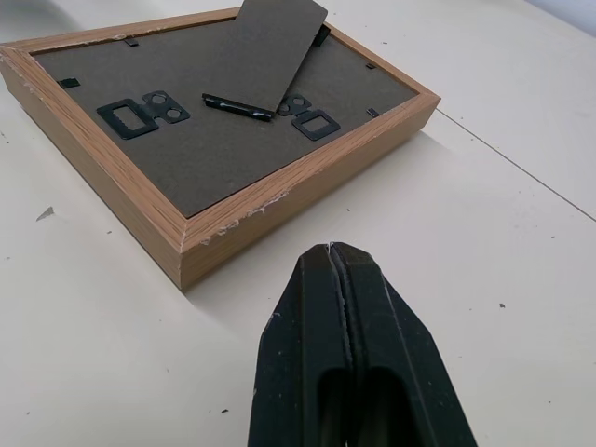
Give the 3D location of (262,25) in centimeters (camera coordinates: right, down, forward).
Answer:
(-1.9, -11.8, 21.6)

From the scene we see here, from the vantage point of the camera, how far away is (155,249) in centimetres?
12.8

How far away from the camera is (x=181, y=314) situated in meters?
0.136

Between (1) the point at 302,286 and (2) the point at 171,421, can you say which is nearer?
(1) the point at 302,286

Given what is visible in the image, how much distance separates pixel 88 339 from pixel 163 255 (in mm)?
37

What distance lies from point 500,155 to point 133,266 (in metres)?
0.252

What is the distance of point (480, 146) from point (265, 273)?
19.4 centimetres

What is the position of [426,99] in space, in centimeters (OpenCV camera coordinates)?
(8.3, -7.7, 22.6)

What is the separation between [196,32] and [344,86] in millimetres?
89

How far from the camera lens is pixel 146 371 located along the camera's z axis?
4.75 inches

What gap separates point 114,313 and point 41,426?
1.48 inches

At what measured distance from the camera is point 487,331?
0.545 ft

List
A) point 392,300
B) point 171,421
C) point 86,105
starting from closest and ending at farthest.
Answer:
point 392,300, point 171,421, point 86,105

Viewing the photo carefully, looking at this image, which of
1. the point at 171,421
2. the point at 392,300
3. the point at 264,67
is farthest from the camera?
the point at 264,67

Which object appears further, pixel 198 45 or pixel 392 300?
pixel 198 45

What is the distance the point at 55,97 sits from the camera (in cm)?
14.9

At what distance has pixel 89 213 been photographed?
0.497 feet

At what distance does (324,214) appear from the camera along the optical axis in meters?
0.186

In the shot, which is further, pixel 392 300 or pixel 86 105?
pixel 86 105

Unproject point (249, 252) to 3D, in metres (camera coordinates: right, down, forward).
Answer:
(-0.019, 0.013, 0.160)

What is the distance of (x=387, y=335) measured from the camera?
0.062 metres

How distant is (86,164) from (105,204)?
0.017 meters

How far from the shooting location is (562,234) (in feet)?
0.734
